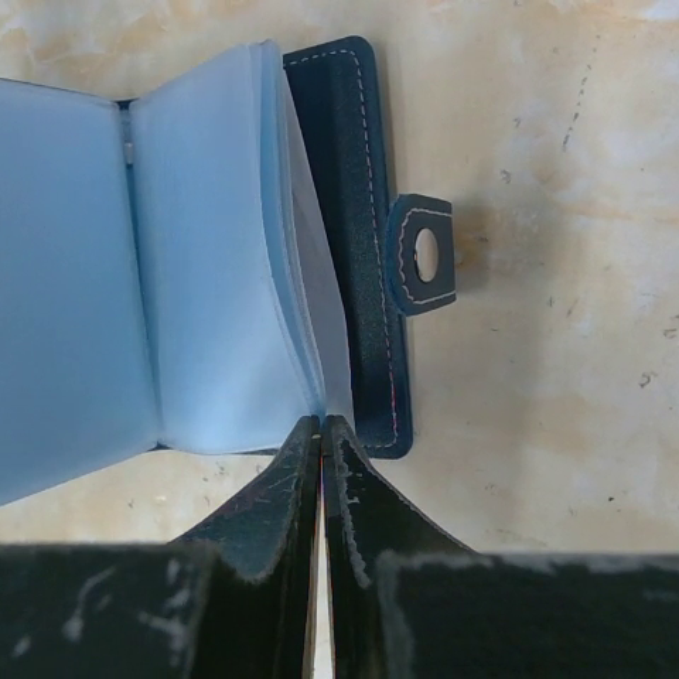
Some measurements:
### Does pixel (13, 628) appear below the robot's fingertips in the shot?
yes

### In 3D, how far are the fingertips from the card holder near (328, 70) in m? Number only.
0.086

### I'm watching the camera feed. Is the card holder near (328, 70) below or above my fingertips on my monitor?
above

